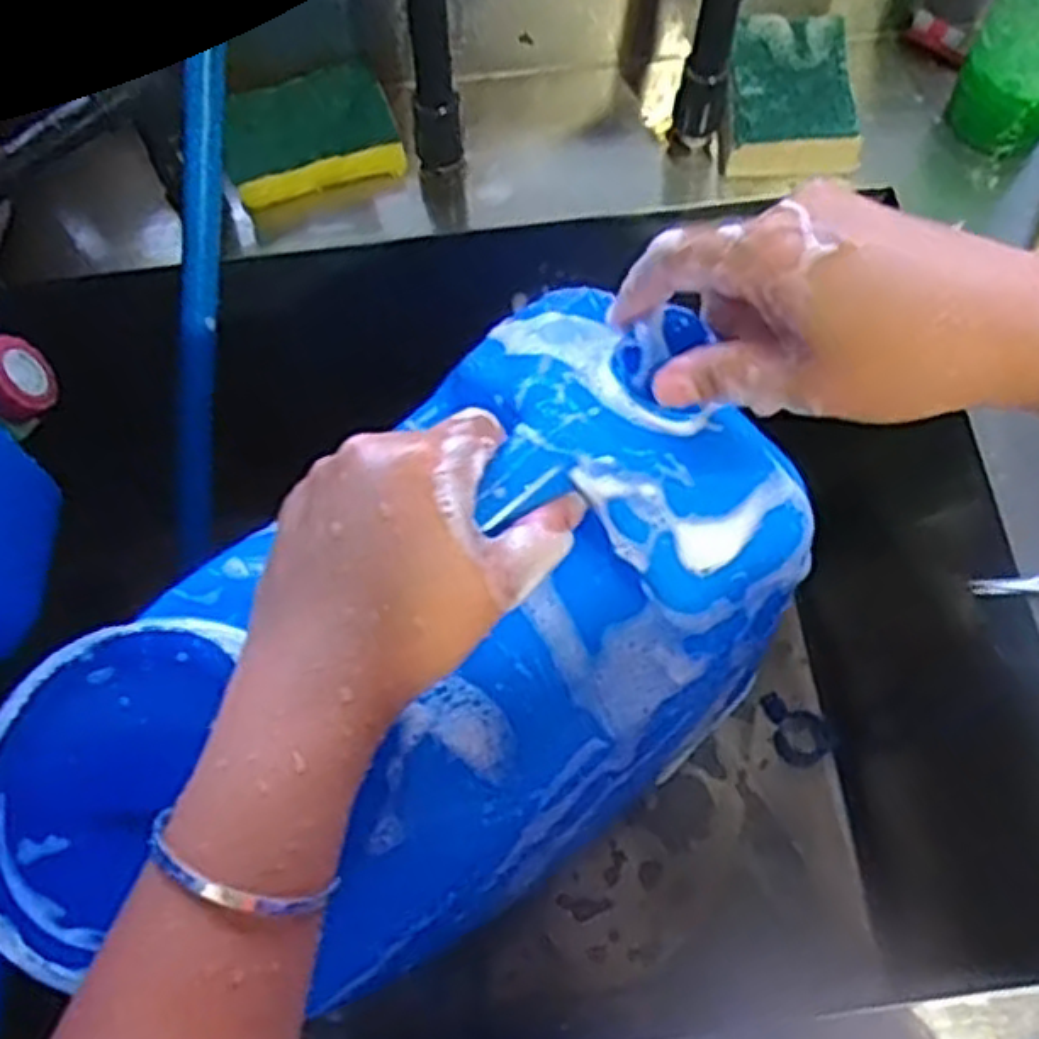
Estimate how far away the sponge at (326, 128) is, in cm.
59.3
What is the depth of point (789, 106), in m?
0.59
